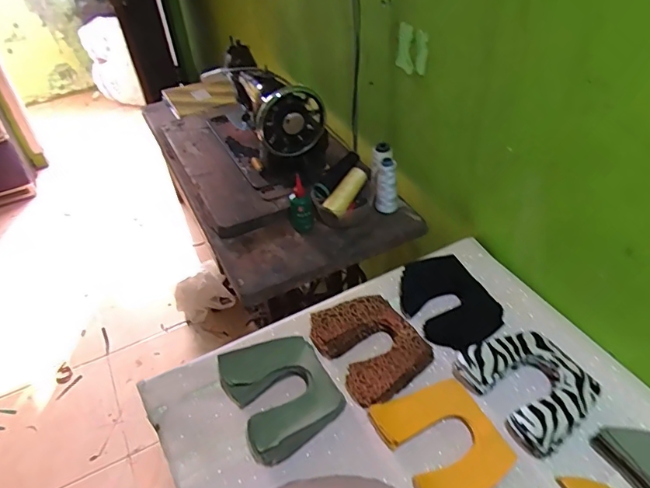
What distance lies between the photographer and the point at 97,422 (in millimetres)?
1532

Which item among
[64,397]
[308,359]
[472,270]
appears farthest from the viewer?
[64,397]

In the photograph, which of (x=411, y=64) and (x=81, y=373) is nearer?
(x=411, y=64)

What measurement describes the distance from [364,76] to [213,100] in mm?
533

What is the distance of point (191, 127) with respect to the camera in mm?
1317

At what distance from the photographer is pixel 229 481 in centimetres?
61.5

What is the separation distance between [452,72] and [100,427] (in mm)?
1421

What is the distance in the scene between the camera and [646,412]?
62.8cm

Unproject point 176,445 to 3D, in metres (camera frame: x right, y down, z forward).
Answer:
(-0.198, 0.269, 0.661)

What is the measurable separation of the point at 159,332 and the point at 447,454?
55.71 inches

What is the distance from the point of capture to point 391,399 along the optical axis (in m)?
0.679

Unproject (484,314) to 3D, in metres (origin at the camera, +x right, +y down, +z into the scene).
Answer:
(0.249, 0.110, 0.760)

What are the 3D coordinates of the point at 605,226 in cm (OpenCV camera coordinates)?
(38.3, -2.4, 66.1)

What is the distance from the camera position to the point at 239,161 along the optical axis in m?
1.188

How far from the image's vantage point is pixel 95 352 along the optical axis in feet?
5.777

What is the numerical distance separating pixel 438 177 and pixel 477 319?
1.153 feet

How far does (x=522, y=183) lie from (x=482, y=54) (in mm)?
211

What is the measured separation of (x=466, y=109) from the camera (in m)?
0.851

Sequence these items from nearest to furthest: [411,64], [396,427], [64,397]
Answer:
[396,427] < [411,64] < [64,397]

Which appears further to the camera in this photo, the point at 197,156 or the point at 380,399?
the point at 197,156

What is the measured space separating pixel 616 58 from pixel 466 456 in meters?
0.502

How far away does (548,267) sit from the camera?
80.3 centimetres
